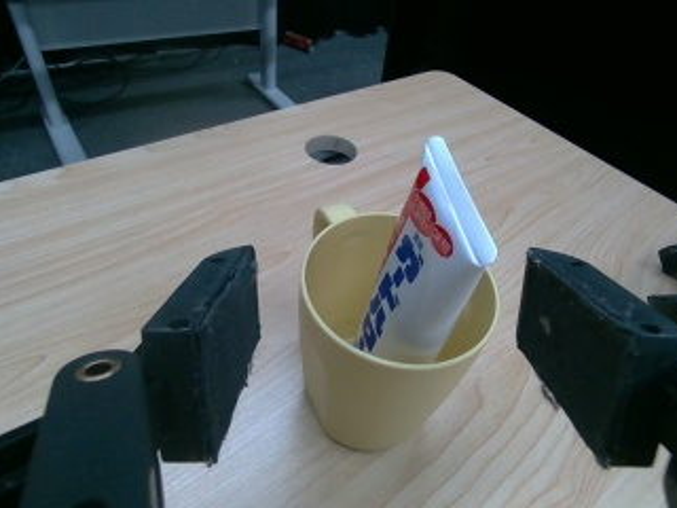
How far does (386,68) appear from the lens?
1.390m

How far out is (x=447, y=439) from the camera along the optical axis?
0.834 ft

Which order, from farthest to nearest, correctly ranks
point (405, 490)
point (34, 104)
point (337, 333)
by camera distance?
point (34, 104), point (337, 333), point (405, 490)

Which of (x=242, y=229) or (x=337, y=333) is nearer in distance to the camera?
(x=337, y=333)

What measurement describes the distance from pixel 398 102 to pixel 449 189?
0.401 meters

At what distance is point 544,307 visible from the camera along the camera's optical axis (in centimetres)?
9.0

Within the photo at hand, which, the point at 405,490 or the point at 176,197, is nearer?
the point at 405,490

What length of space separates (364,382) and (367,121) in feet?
1.168

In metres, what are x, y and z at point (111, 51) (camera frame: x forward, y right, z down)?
(1.720, -0.850, -0.756)

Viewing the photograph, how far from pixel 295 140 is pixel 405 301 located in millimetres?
307

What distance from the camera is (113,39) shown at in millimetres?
1372

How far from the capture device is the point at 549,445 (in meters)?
0.258

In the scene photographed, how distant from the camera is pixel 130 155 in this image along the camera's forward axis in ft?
1.296

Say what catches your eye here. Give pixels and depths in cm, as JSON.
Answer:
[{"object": "yellow mug", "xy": [373, 405], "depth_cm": 19.6}]

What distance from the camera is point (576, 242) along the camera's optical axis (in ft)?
1.268

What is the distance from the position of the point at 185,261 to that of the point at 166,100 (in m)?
1.490

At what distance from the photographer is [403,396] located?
0.186m

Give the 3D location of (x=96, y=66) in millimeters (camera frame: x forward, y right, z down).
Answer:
(1719, -904, -700)
